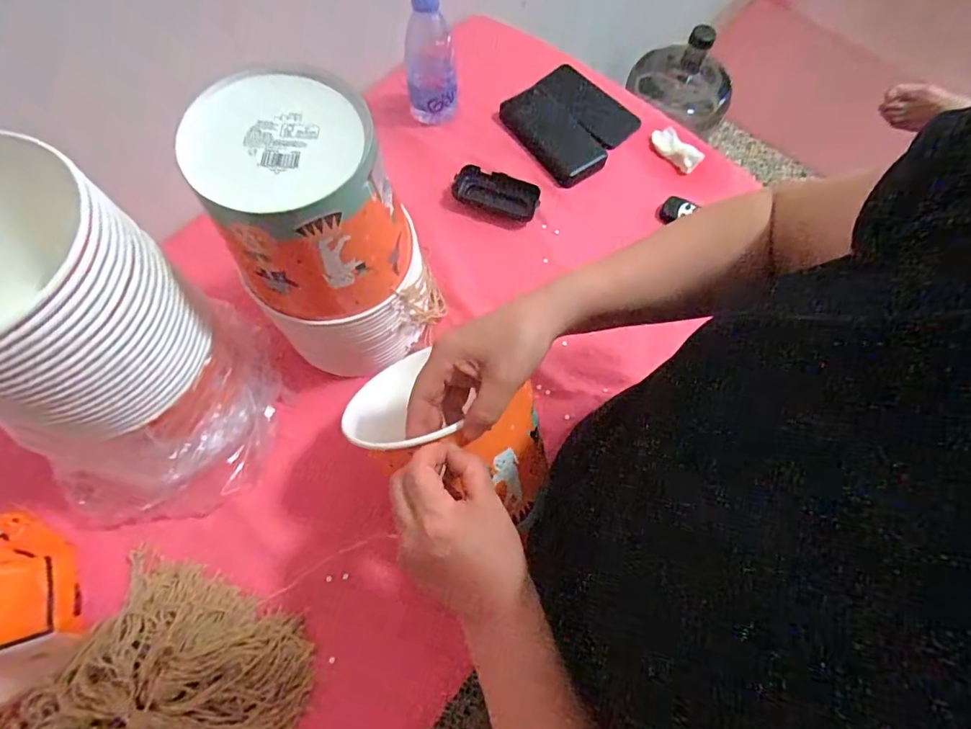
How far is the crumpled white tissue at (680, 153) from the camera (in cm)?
69.4
